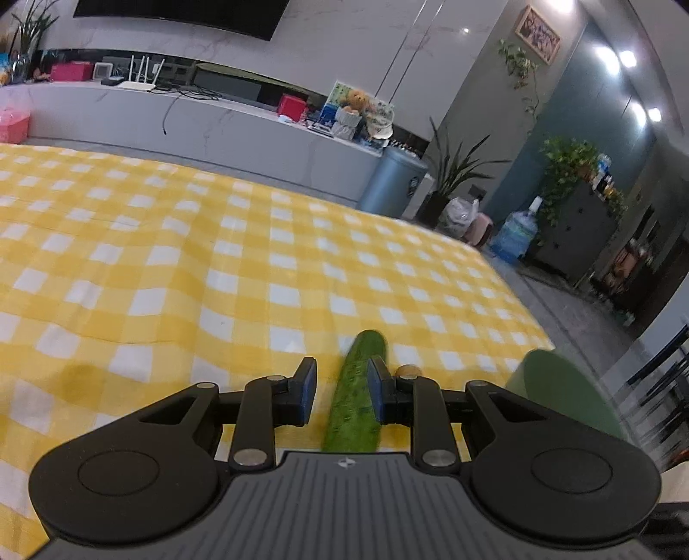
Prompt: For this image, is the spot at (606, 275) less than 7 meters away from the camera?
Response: Yes

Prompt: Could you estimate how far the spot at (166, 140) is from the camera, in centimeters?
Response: 127.1 centimeters

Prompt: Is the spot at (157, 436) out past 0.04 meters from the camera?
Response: Yes

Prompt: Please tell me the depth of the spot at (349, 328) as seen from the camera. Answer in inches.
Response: 12.1 inches

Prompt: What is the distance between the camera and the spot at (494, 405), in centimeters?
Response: 8.1 centimeters

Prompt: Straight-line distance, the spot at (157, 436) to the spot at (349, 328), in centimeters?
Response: 25.3 centimeters

